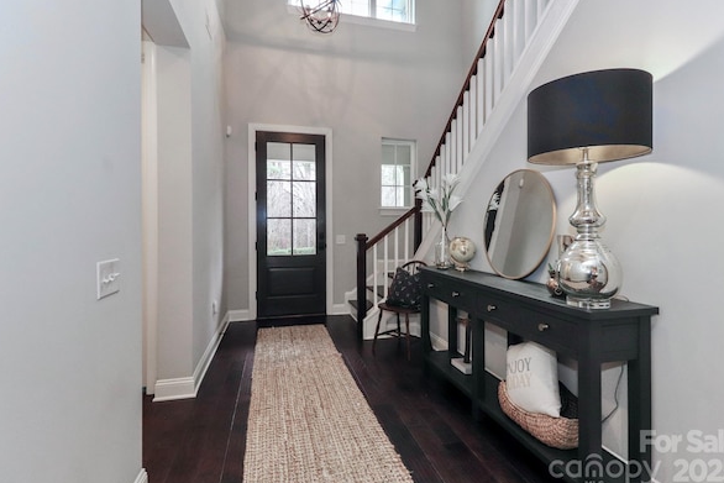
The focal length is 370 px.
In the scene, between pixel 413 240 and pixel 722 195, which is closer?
pixel 722 195

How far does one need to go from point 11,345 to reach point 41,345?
0.12 metres

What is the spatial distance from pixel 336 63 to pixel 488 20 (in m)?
2.11

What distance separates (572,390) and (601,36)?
1.92 meters

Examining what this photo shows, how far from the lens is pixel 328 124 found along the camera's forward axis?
5079 mm

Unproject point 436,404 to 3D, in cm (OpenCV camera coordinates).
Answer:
(52, 113, 258)

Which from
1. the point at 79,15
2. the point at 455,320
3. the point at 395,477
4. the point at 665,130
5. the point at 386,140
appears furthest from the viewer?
the point at 386,140

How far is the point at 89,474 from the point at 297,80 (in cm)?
472

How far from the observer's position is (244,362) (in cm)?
342

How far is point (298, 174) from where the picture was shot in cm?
502

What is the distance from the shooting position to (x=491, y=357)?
2.86m

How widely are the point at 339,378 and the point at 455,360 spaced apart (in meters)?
0.94

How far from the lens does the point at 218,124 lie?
13.5ft

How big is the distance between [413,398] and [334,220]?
2927 mm

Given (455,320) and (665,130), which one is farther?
(455,320)

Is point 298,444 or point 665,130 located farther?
point 298,444

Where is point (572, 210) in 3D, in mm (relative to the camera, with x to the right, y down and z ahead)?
(1190, -174, 2062)

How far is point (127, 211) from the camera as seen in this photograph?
1.59m

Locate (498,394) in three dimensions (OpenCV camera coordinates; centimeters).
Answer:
(83, 93, 224)

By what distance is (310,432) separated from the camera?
2224 mm

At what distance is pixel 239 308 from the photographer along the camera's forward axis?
4.90m

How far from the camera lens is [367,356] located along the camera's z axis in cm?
352

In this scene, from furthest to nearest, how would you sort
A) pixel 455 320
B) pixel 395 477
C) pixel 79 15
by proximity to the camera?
1. pixel 455 320
2. pixel 395 477
3. pixel 79 15
